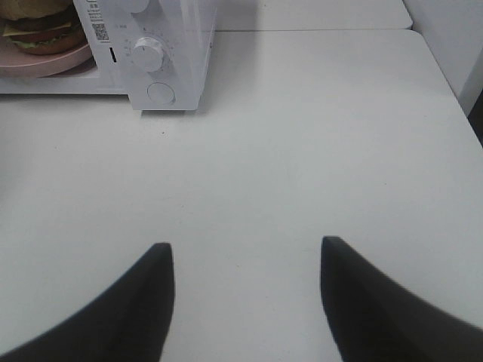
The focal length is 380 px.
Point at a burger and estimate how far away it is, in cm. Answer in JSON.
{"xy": [42, 26], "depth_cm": 48.5}
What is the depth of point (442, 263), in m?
0.385
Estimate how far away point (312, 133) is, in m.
0.512
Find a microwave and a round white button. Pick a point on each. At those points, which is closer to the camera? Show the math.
Microwave: at (145, 50), depth ≈ 43.0 cm
Round white button: at (160, 92), depth ≈ 49.3 cm
Depths: 43.0 < 49.3
Answer: microwave
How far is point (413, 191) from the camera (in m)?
0.446
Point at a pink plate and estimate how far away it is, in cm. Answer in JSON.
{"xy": [17, 64], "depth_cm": 49.5}
